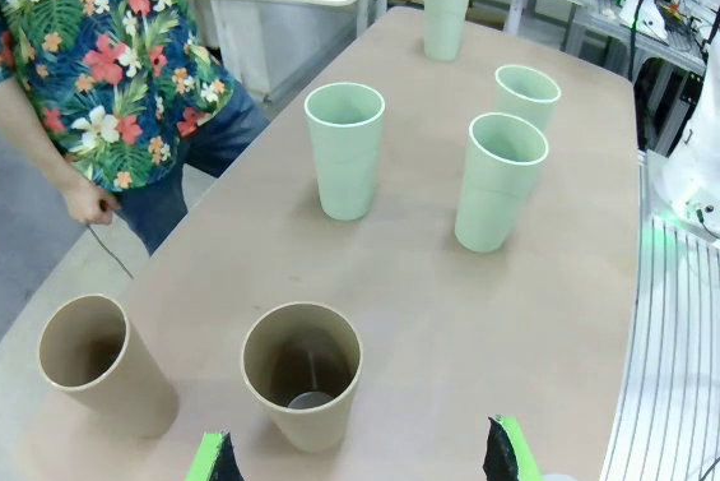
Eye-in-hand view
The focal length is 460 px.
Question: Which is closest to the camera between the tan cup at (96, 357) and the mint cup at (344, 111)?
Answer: In the depth comparison of the tan cup at (96, 357) and the mint cup at (344, 111), the closer one is the tan cup.

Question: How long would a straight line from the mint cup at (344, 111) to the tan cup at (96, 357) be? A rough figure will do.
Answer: Measured point to point, the mint cup at (344, 111) and the tan cup at (96, 357) are 38 cm apart.

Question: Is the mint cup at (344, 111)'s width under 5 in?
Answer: yes

